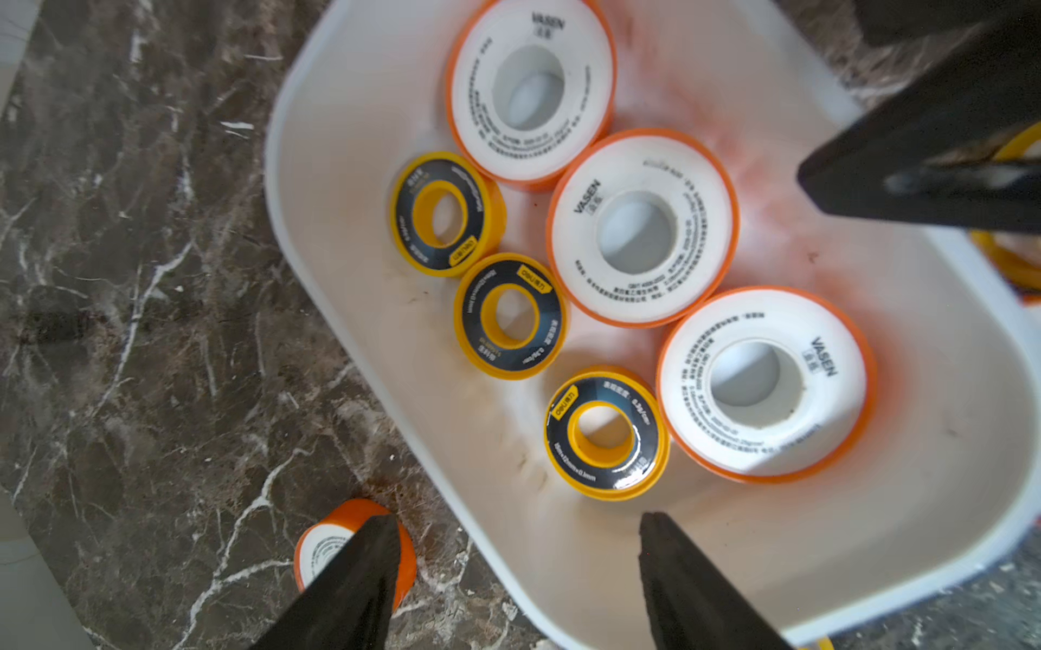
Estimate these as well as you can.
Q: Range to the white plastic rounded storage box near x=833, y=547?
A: I'd estimate 11.5cm.
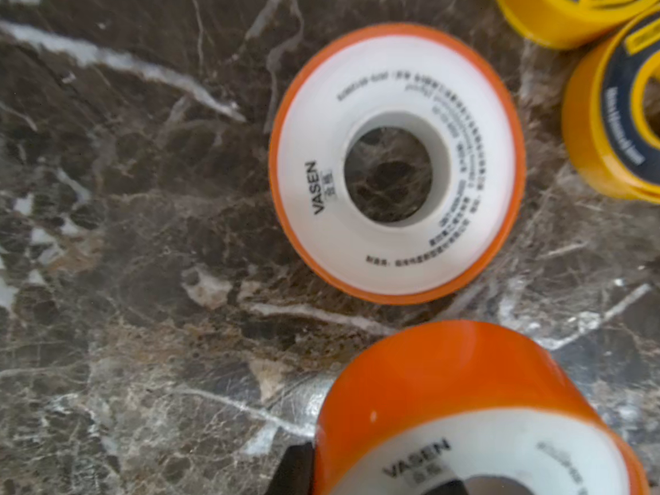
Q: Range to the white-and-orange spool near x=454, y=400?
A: I'd estimate 6.9cm.
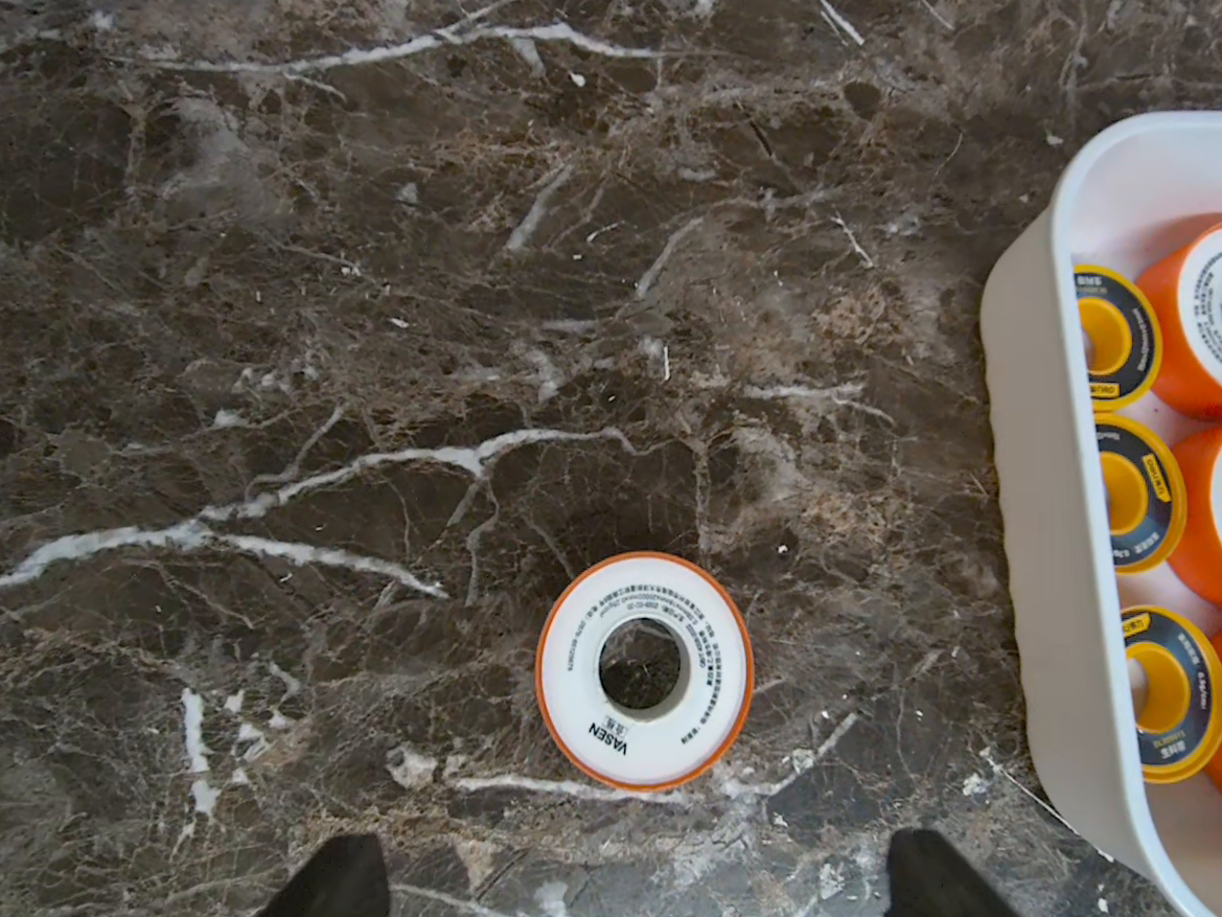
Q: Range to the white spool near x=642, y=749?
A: I'd estimate 22.8cm.
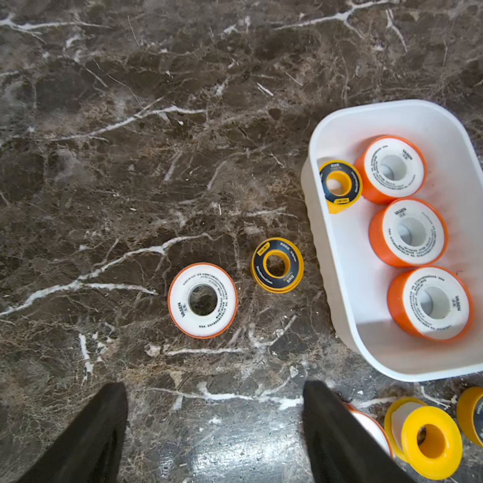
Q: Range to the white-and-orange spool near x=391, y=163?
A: I'd estimate 31.3cm.
